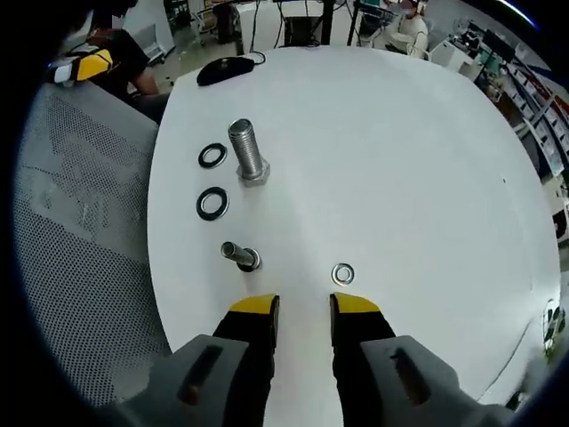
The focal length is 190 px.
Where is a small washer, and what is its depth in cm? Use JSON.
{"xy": [342, 274], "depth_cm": 15.0}
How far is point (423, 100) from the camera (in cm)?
25.9
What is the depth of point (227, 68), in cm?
24.7
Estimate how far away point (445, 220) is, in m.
0.170
